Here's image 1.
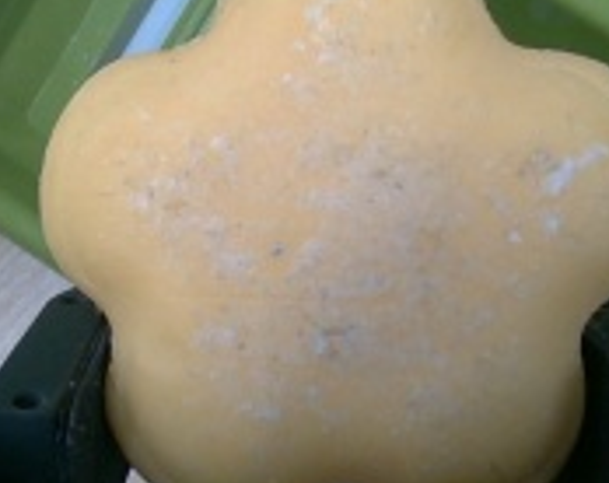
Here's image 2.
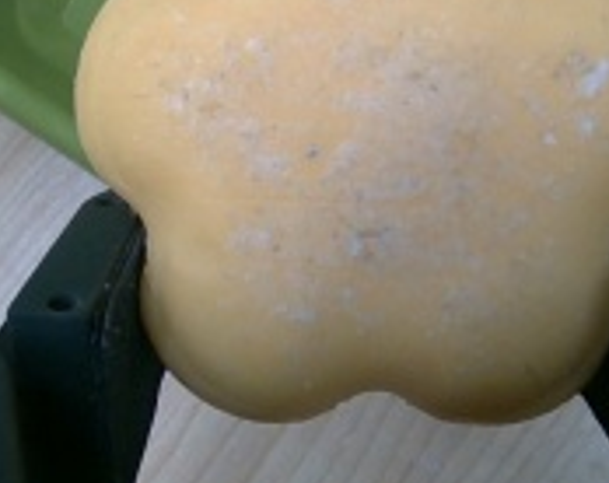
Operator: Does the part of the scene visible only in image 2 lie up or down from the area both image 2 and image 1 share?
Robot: down
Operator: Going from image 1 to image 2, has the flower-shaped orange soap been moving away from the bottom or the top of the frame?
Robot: the bottom
